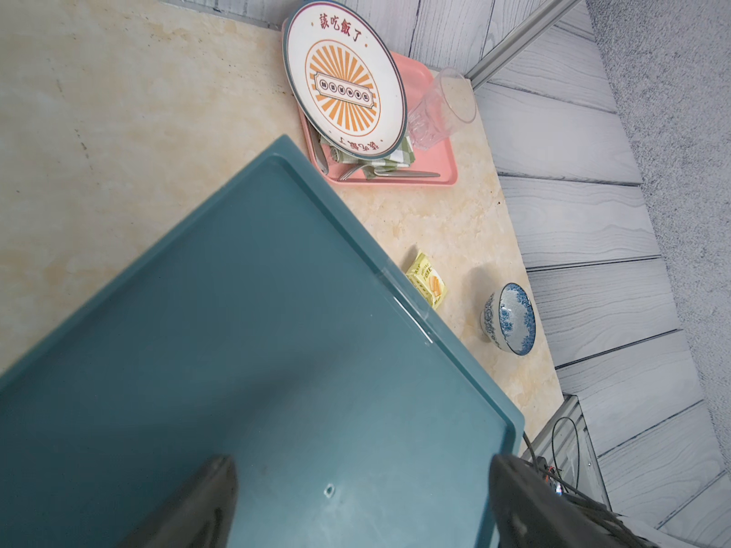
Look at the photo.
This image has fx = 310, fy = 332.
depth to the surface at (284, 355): 10.9 cm
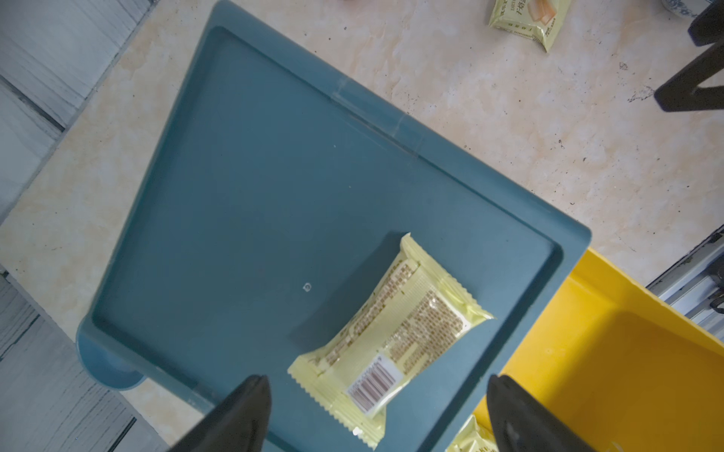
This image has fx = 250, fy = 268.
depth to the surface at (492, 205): 11.6 cm
